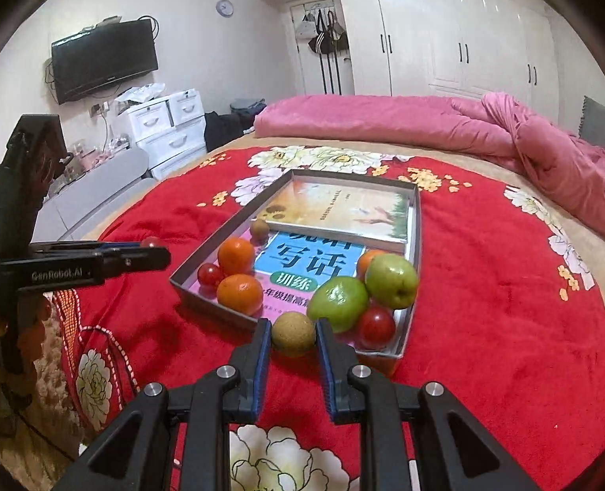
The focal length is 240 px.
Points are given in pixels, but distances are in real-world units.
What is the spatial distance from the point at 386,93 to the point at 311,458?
9.103ft

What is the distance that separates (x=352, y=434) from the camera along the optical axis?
123 millimetres

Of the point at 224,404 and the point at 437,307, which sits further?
the point at 437,307

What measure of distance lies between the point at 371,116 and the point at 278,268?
636 mm

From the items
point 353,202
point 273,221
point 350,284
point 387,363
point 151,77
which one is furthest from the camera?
point 151,77

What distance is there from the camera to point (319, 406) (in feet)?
0.475

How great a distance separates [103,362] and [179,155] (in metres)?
1.460

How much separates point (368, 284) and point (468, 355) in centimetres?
10.8

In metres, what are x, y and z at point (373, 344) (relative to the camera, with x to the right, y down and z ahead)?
(0.052, 0.071, 0.160)

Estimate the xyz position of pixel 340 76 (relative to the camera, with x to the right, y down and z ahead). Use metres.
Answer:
(0.519, -2.273, 2.645)

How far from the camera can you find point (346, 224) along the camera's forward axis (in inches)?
11.64

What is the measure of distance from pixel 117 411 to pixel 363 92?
285.6 cm

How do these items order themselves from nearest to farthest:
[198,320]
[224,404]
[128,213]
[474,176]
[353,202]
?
1. [224,404]
2. [198,320]
3. [353,202]
4. [474,176]
5. [128,213]

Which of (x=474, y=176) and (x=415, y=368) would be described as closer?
(x=415, y=368)

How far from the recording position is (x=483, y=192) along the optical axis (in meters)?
0.335

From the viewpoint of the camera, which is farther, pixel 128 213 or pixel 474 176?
pixel 128 213

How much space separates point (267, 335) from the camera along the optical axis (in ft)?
0.334

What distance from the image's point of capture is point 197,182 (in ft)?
1.632

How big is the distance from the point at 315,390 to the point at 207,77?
7.921 feet

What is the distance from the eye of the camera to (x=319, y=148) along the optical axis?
0.558 m

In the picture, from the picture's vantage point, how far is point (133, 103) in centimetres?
100.6

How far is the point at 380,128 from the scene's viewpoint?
0.636 metres

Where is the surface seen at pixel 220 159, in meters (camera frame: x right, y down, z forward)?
(-0.223, -0.241, 0.612)
